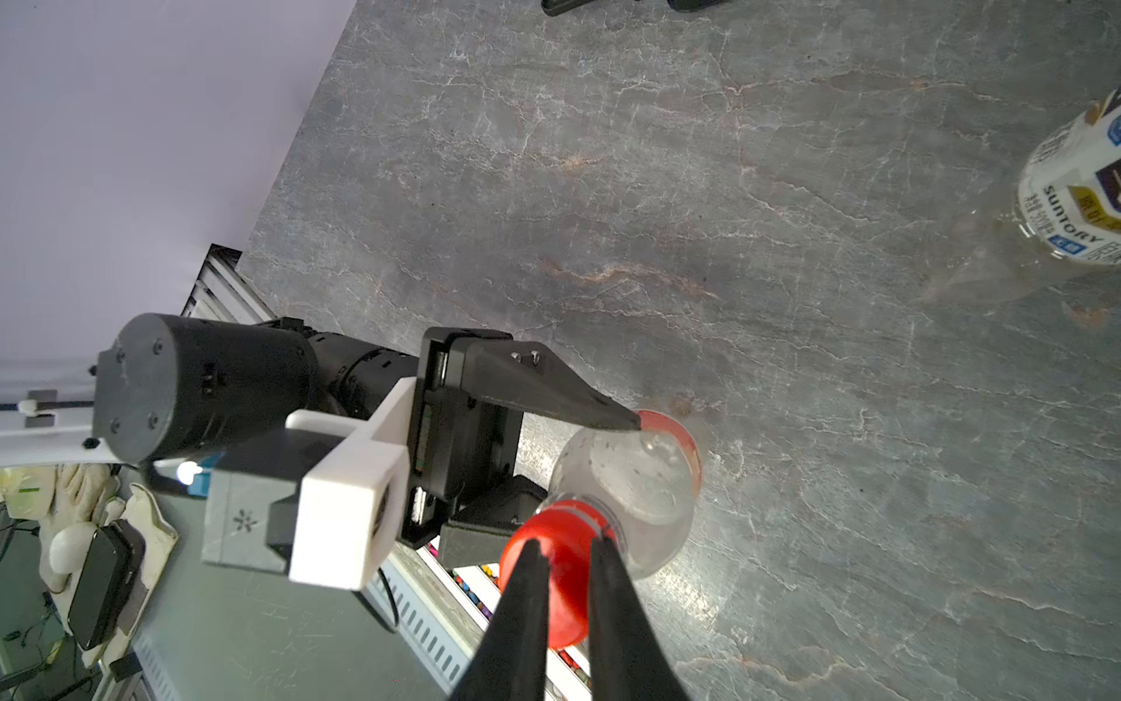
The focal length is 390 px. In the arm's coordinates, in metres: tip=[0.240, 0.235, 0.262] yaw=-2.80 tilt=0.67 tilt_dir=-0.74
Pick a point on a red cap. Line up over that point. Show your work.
Red cap: at (566, 582)
Where the gripper would land: (567, 563)
Error right in the image ≈ 0.000 m
Error up in the image ≈ -0.003 m
Image right, in the arm's axes = (cos(yaw), sin(yaw)) = (cos(-2.80), sin(-2.80)) = (-0.942, -0.335)
Image up, in the arm's axes = (-sin(yaw), cos(yaw)) = (0.335, -0.942)
Move = error right * image right + error up * image up = 0.000 * (-0.942, -0.335) + (-0.003) * (0.335, -0.942) = (-0.001, 0.003) m
Target = tip + move = (0.240, 0.235) + (-0.001, 0.003) = (0.239, 0.238) m
Length of the move = sqrt((-0.001)^2 + 0.003^2) = 0.003 m
Lined up to begin with (within 0.02 m)? 0.003 < 0.02, so yes
